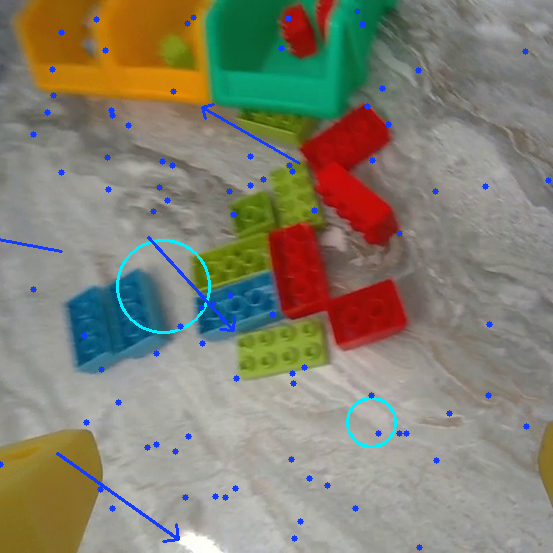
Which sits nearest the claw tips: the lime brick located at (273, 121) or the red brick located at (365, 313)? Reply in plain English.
Go with the red brick.
